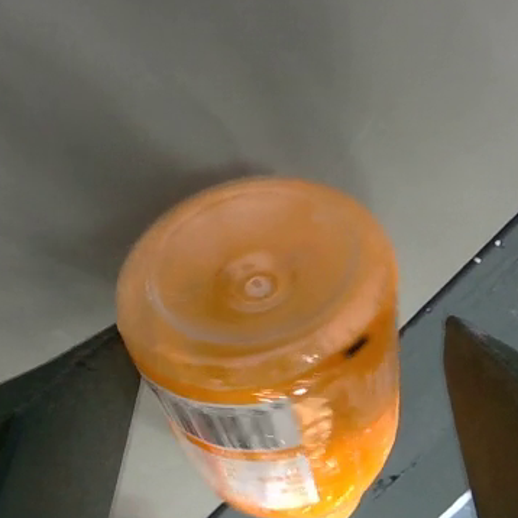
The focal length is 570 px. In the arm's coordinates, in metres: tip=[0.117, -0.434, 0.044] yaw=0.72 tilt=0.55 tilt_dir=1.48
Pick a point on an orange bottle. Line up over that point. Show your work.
Orange bottle: pixel (258, 303)
Where the gripper would land: (290, 332)
Offset right in the image: about -0.012 m
Offset up in the image: about 0.018 m
Image right, in the arm's axes = (cos(yaw), sin(yaw)) = (cos(0.72), sin(0.72)) = (0.752, 0.659)
Image up, in the arm's axes = (-sin(yaw), cos(yaw)) = (-0.659, 0.752)
Move = offset right * image right + offset up * image up = -0.012 * (0.752, 0.659) + 0.018 * (-0.659, 0.752) = (-0.021, 0.006) m
Target = tip + move = (0.117, -0.434) + (-0.021, 0.006) = (0.096, -0.428) m
Distance to move = sqrt((-0.021)^2 + 0.006^2) = 0.022 m
Lined up to begin with (within 0.02 m)? 0.022 >= 0.02, so no
